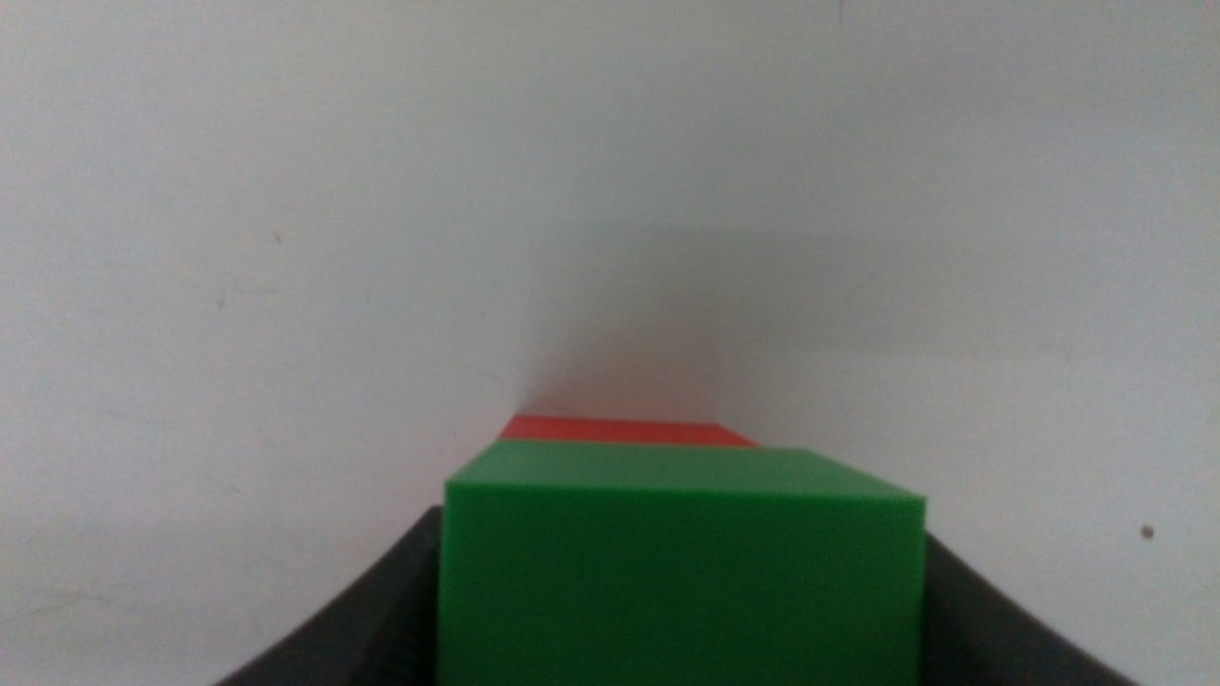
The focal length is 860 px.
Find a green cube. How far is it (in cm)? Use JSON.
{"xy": [681, 561], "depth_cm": 9.6}
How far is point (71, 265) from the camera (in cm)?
19.5
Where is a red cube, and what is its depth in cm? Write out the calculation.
Position in the image: (630, 429)
Edges: (506, 426), (738, 434)
Size in pixels = √((738 - 506)² + (434 - 426)²) = 232 px
Real size ≈ 5.4 cm
Depth = focal length × real size / size in pixels = 860 × 5.4 / 232 = 20.0 cm
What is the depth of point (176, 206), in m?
0.20
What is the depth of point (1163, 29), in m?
0.21
